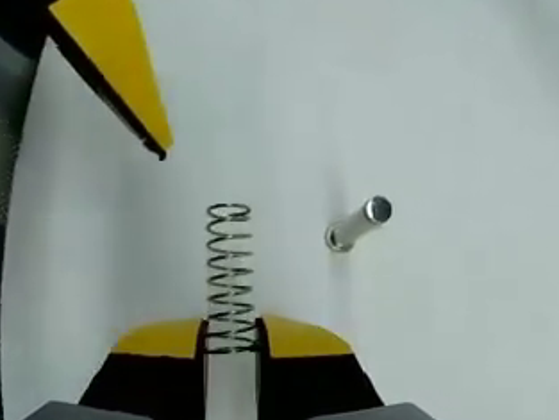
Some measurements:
What depth would a depth sensor at the camera report for the spring at (231, 265) (metres)? Number only.
0.192
Can you tell how far point (279, 24) is from the camera (metres)? Number only.
0.243
what is distance between the spring at (231, 265) and point (40, 335)
I need it in metres. Number only.
0.112
What's the distance to point (413, 340) from the camera position (metres)? Number only.
0.193
